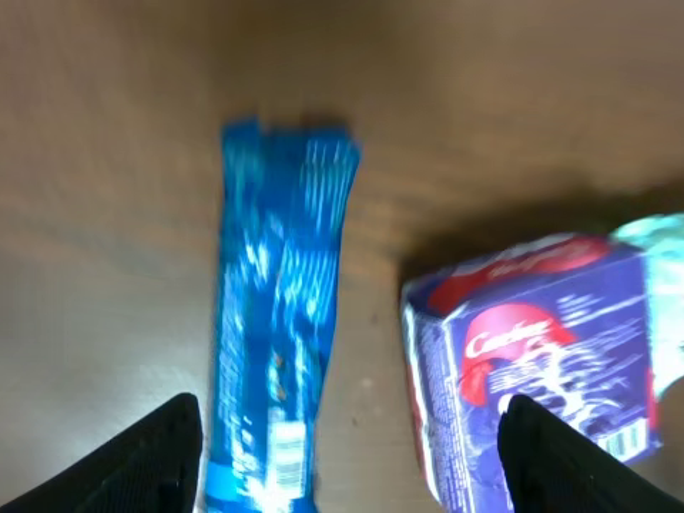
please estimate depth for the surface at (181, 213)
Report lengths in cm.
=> 20.9 centimeters
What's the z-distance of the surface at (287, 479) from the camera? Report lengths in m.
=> 0.214 meters
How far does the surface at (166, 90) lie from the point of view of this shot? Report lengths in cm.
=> 20.1 centimeters
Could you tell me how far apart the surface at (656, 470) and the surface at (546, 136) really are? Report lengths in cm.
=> 25.4 centimeters
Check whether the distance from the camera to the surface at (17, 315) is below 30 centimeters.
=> yes
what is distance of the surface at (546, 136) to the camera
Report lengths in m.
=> 0.257 meters
